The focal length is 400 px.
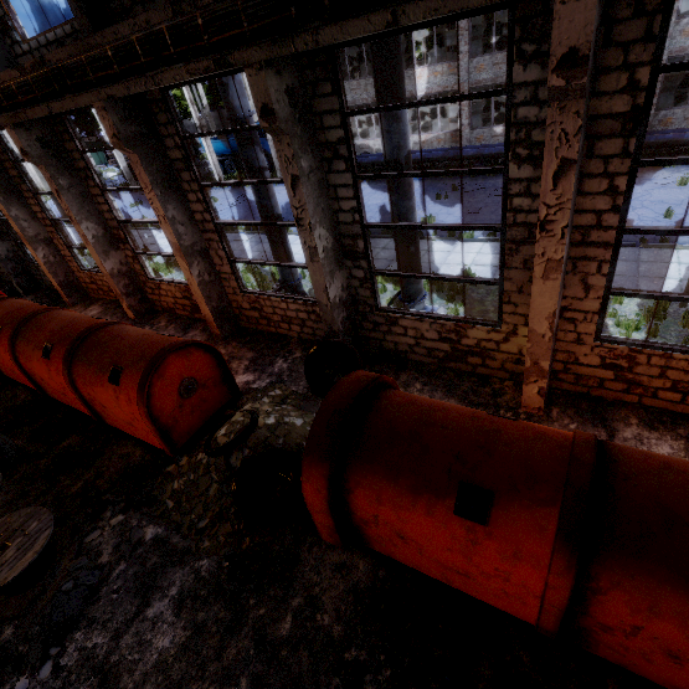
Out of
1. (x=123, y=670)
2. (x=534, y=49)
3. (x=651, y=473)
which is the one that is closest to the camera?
(x=651, y=473)

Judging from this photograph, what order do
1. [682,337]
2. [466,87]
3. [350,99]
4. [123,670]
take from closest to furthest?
[123,670]
[682,337]
[466,87]
[350,99]

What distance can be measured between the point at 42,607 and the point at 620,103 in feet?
36.8

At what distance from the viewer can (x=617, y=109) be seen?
16.8ft

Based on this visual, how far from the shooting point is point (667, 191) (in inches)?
627

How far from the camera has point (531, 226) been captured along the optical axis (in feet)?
21.4

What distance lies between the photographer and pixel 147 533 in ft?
24.4

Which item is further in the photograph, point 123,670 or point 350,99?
point 350,99

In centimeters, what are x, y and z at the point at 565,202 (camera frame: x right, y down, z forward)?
(302, -193, 536)

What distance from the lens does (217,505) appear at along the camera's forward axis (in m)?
7.46

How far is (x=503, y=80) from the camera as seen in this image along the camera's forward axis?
70.3 feet

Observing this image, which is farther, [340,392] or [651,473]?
[340,392]

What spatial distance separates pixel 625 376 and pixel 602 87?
482cm

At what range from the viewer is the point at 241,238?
69.9ft

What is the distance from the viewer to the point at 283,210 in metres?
24.4

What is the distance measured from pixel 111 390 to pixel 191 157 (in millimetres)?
5718

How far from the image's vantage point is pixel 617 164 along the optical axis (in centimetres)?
546

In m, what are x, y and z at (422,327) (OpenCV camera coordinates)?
(1.78, -0.39, 8.97)

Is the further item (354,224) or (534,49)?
(354,224)

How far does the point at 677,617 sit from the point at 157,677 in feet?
20.8

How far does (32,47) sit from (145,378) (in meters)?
9.14

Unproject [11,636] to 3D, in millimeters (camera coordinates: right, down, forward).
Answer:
(-5230, 4595, 6354)

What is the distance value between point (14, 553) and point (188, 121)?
214 ft
